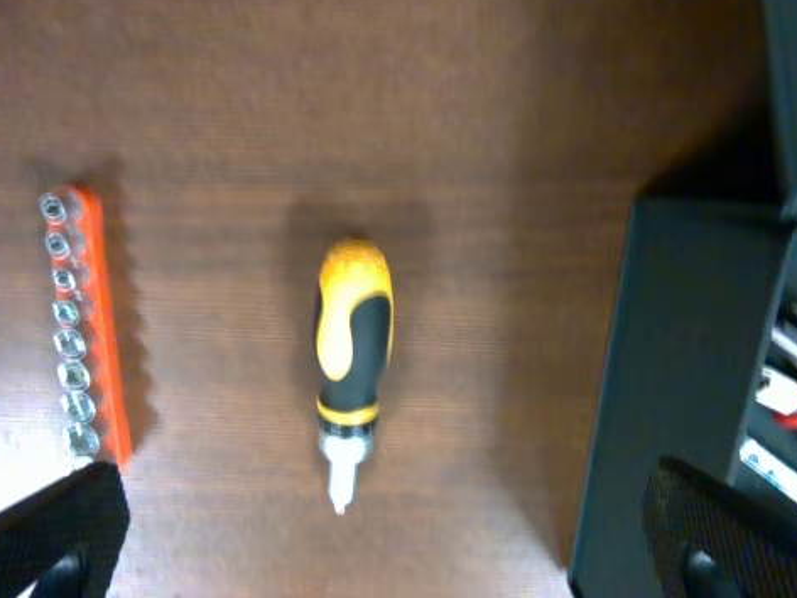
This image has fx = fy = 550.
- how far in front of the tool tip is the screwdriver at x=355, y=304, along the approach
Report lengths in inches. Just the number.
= 3.9
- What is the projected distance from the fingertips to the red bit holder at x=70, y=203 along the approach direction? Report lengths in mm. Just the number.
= 123
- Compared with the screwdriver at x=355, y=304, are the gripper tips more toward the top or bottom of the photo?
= bottom
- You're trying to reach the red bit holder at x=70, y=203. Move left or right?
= left
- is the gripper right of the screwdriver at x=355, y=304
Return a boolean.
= true
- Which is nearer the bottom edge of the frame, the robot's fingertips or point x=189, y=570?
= point x=189, y=570
